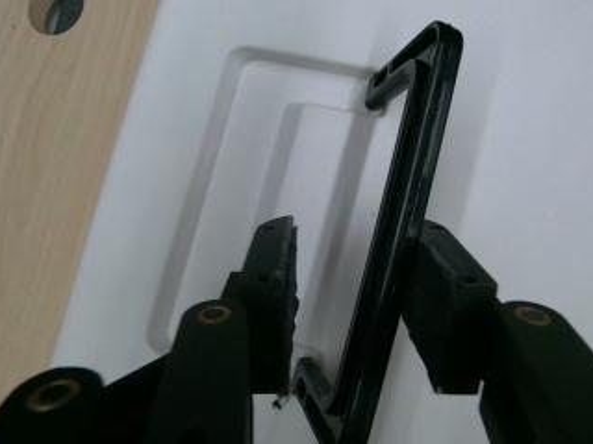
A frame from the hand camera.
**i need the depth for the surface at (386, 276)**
0.092 m

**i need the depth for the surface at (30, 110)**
0.330 m

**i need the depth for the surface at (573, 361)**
0.058 m

